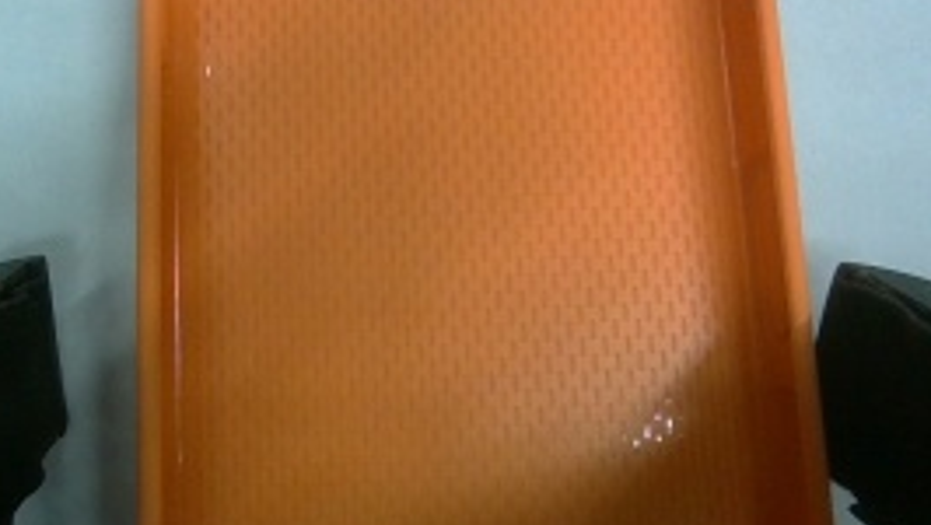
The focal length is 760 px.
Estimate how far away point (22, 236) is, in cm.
9.7
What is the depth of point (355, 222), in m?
0.09
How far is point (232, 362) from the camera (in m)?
0.08
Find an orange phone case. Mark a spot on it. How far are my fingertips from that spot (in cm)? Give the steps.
Where the fingertips would meet: at (425, 313), depth: about 11.4 cm
Orange phone case: at (481, 446), depth: about 8.9 cm
Ahead = object depth - fingertip depth = 8.9 - 11.4 = -2.5 cm
Right of the fingertips: about 0.5 cm
Down from the fingertips: about 1.4 cm
Straight-line distance = sqrt(ahead^2 + right^2 + down^2) = sqrt((-2.5)^2 + 0.5^2 + 1.4^2) = 2.9 cm
